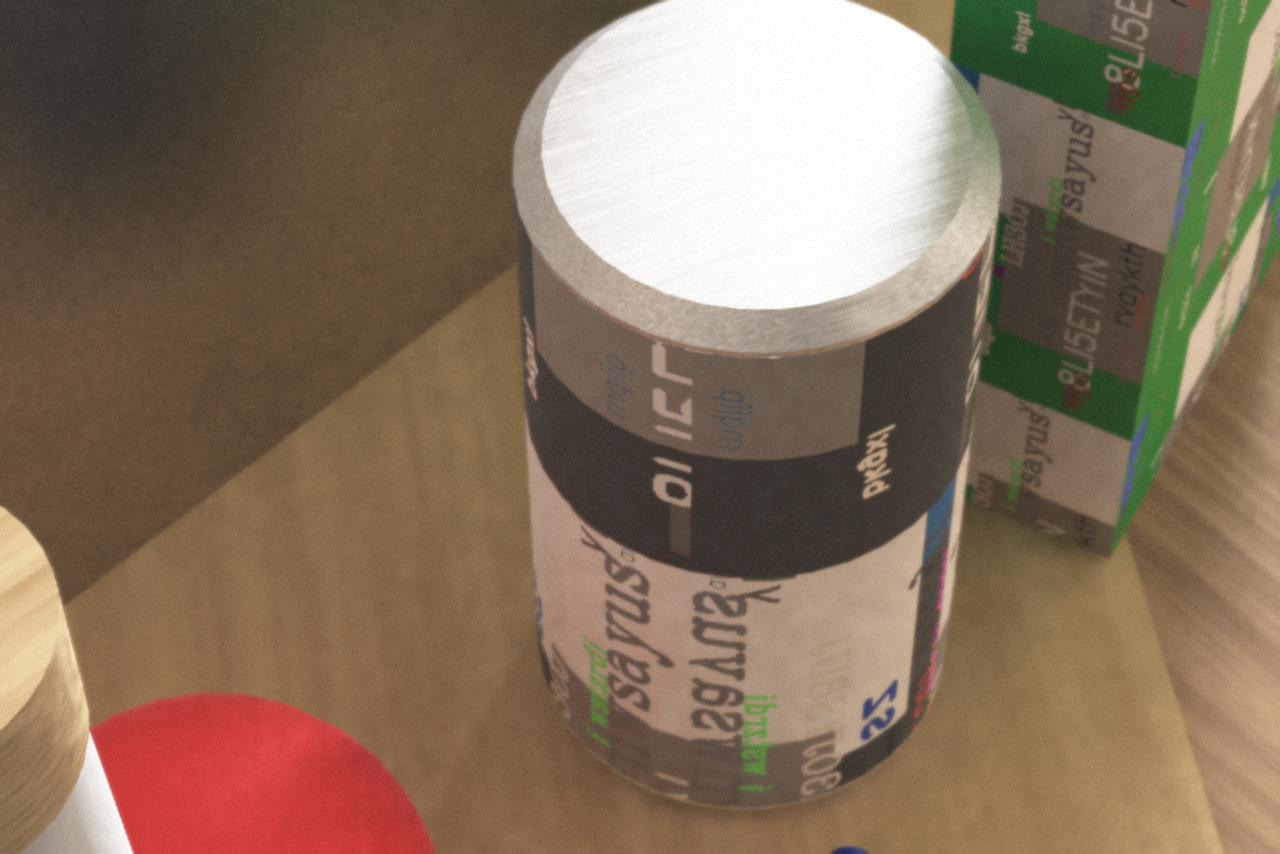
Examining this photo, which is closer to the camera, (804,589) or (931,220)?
(931,220)

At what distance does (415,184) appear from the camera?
0.55 m

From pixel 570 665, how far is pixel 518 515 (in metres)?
0.05

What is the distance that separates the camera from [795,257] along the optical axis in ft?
1.41

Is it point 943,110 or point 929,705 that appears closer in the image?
point 943,110

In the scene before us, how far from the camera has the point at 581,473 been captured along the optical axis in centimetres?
46.2

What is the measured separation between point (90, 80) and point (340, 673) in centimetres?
11.5

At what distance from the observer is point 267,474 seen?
560mm

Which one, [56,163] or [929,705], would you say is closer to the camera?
[56,163]

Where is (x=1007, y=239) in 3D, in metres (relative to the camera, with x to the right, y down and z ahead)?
(0.056, -0.029, 0.500)

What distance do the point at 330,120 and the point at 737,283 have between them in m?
0.12

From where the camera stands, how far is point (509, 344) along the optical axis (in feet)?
1.89

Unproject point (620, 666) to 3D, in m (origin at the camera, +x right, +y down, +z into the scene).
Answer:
(-0.003, 0.036, 0.493)

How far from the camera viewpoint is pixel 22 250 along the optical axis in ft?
1.58

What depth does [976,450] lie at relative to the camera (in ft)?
1.78

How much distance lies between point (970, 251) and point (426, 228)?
14.9 centimetres

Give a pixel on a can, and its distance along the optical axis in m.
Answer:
(750, 387), 0.430 m

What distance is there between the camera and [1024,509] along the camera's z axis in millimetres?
549
